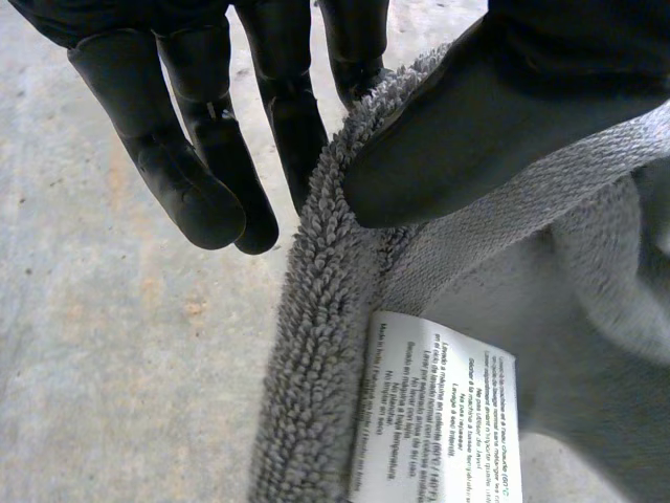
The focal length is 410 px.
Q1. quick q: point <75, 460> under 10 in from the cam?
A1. no

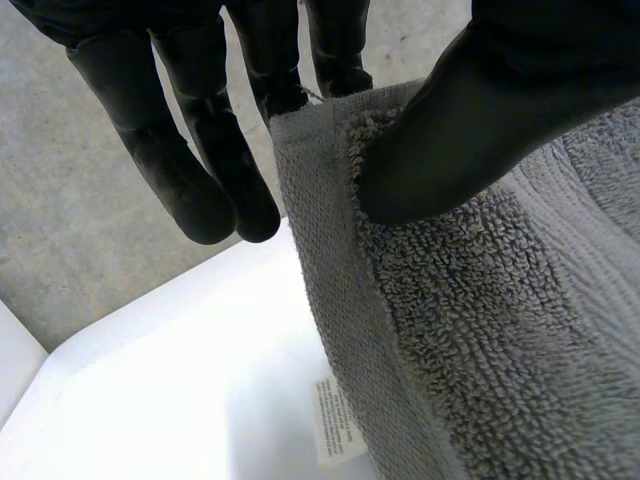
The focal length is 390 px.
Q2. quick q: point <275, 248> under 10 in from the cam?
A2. no

